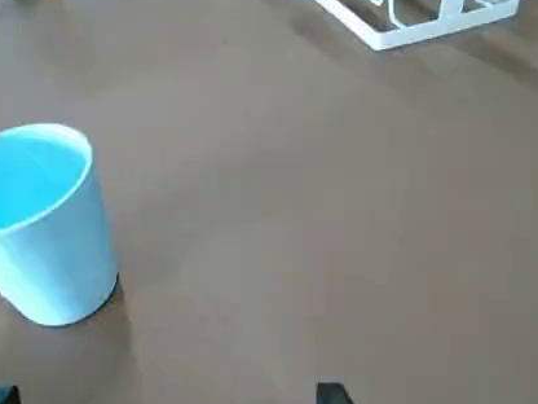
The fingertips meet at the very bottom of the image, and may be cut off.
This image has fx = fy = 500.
According to the wrist camera, the cup @ (16, 202) sits relative to the claw's center line at 46 millimeters up.
The cup @ (16, 202) lies ahead of the gripper tips, along the gripper axis, by 120 millimeters.
In the photo, the cup @ (16, 202) is found to the left of the gripper.
